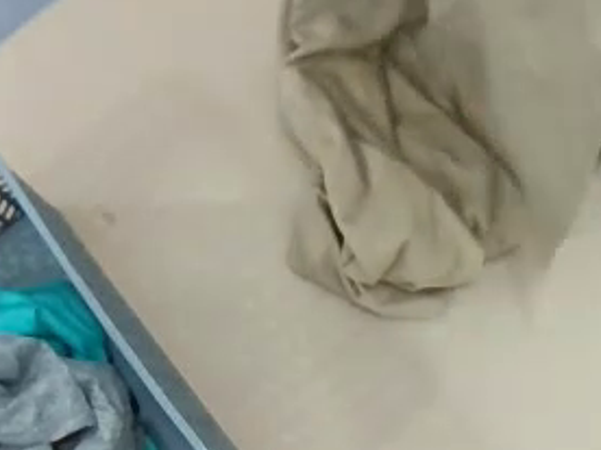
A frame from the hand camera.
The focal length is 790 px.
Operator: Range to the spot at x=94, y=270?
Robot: 509 mm.
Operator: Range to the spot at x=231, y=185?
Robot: 555 mm.
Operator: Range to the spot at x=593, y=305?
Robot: 522 mm.
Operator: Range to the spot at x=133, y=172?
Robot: 562 mm.
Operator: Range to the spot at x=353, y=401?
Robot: 518 mm.
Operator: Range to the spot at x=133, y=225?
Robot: 554 mm.
